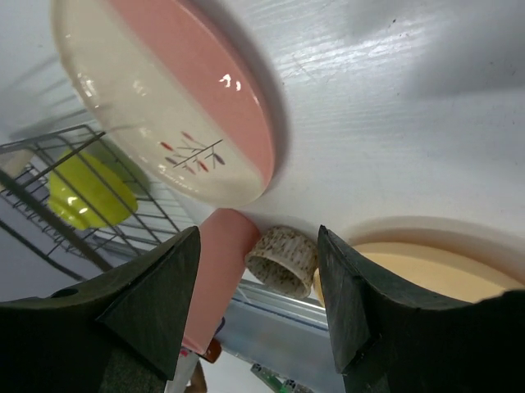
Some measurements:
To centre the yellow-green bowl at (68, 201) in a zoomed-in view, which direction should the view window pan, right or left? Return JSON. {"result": "left"}
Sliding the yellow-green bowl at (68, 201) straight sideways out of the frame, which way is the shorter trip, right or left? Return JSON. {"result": "left"}
